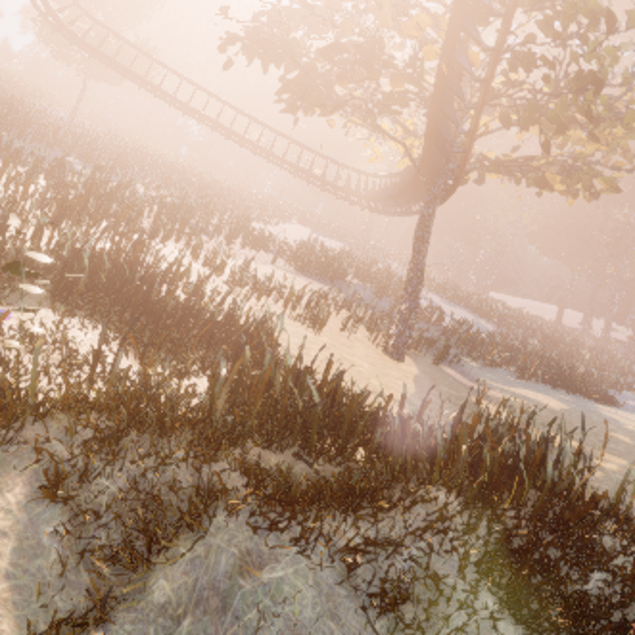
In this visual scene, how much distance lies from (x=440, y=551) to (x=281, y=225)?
39.4 metres

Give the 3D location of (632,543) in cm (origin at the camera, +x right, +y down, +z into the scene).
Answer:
(530, 376, 995)

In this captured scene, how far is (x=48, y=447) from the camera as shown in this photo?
300 inches

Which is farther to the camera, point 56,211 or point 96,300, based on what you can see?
point 56,211

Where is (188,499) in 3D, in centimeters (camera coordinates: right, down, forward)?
(-130, 190, 684)

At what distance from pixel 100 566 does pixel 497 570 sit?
4574 millimetres

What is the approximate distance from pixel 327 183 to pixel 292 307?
59.8ft

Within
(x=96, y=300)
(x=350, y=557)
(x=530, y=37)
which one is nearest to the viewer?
(x=350, y=557)

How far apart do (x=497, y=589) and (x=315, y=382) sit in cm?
702

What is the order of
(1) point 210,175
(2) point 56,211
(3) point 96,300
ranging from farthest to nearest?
1. (1) point 210,175
2. (2) point 56,211
3. (3) point 96,300

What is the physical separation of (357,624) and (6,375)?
6.58 metres

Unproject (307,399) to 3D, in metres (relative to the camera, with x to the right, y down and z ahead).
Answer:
(-0.11, 1.61, 12.55)

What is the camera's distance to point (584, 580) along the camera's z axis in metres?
8.35

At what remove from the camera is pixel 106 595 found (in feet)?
21.0

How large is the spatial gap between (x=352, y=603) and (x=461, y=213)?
59052mm

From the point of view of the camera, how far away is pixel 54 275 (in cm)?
1433

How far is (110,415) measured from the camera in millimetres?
8416

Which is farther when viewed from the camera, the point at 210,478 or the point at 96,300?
the point at 96,300

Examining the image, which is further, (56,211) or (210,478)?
(56,211)

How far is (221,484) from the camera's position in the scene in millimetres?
7273

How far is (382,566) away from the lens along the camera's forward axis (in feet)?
25.0

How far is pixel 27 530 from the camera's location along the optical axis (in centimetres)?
683

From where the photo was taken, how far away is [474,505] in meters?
8.80
